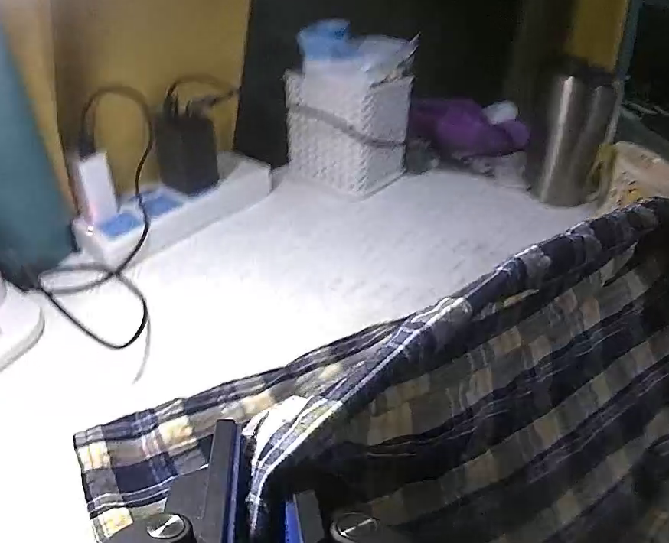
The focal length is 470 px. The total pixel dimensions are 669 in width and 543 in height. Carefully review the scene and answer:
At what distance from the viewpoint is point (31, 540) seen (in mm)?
172

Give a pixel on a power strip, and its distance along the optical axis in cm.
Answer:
[166, 209], 38.6 cm

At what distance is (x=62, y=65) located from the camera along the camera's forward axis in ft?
0.996

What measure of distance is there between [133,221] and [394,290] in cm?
22.1

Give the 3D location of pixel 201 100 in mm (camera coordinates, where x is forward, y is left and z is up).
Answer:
(386, 112, 154)

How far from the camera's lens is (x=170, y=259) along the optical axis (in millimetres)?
373

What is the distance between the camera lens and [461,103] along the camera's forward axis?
20.56 inches

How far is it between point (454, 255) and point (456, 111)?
217mm

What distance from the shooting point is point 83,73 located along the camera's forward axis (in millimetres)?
318

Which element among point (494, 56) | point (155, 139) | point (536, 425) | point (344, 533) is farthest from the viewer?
point (494, 56)

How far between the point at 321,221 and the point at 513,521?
12.27 inches

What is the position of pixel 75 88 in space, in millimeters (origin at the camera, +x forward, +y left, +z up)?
(321, 203, 156)

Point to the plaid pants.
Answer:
[526,392]

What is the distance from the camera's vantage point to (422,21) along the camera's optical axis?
608mm

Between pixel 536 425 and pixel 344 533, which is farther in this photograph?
pixel 536 425

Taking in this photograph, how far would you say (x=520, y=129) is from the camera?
576 mm

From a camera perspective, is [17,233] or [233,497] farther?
[17,233]

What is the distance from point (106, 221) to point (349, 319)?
0.221 metres

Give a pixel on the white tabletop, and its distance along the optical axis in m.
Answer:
(296,262), 0.381 m

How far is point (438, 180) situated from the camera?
516mm
